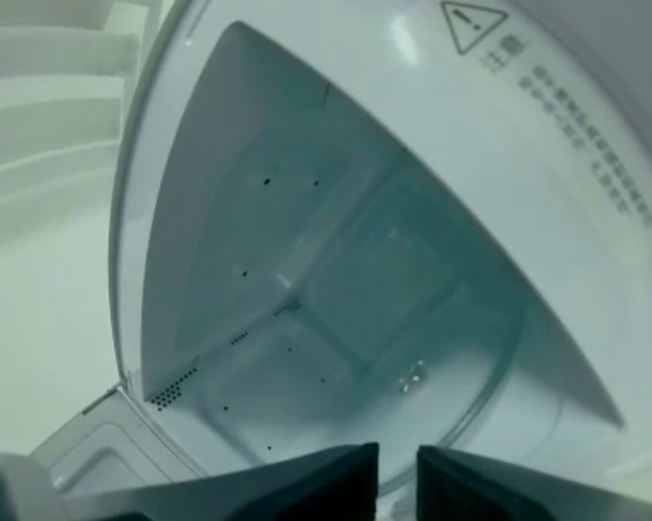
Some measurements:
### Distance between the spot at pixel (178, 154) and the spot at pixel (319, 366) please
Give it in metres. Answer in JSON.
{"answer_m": 0.33}

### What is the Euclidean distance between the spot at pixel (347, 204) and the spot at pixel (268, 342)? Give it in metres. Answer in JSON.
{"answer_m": 0.20}

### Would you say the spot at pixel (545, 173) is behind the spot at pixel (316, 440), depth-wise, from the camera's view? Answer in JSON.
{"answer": false}

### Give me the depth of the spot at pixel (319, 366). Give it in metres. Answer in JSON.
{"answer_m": 0.36}

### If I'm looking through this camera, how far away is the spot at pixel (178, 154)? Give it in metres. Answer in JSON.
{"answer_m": 0.10}

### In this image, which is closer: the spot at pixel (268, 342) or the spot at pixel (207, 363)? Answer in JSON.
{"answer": "spot at pixel (207, 363)"}

